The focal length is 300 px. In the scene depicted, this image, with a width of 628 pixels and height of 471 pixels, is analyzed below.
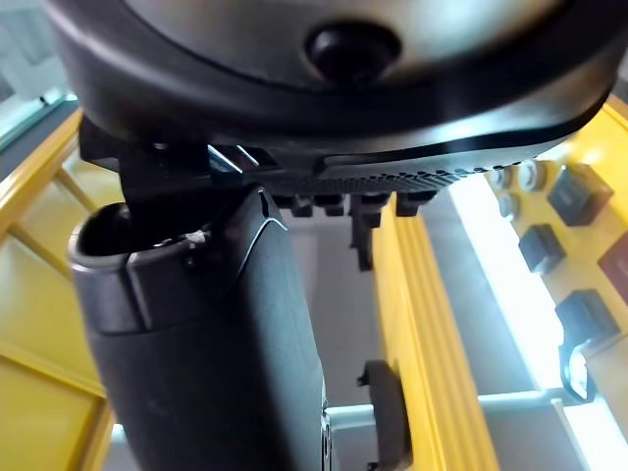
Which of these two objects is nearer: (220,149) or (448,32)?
(448,32)

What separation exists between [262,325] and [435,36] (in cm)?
5.9

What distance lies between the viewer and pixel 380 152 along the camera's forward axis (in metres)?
0.064

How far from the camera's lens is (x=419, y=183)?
85 millimetres

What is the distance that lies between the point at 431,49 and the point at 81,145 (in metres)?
0.077

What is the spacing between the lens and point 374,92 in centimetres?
5.0

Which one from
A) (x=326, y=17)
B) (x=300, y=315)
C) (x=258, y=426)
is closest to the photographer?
(x=326, y=17)

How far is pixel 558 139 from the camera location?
0.062 metres

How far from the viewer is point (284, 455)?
6.9cm

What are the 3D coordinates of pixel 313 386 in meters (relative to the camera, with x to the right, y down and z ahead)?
(-0.002, 0.043, 0.087)

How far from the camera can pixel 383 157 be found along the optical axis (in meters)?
0.066

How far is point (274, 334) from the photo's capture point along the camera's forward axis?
0.216ft

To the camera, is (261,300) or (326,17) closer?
(326,17)

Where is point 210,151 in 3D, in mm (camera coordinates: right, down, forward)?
(-24, -20, 65)

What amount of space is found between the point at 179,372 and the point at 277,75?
0.055 meters

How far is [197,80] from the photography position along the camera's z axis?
0.160 ft

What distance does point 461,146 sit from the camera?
0.062m

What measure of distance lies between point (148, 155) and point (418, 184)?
0.226 ft

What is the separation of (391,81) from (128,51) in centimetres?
4.2

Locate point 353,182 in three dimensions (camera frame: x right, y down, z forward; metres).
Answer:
(0.009, -0.016, 0.082)

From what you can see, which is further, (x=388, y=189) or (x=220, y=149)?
(x=388, y=189)

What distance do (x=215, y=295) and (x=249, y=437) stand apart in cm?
3.2

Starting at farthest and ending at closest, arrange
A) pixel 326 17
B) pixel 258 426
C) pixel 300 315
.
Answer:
pixel 300 315 > pixel 258 426 > pixel 326 17
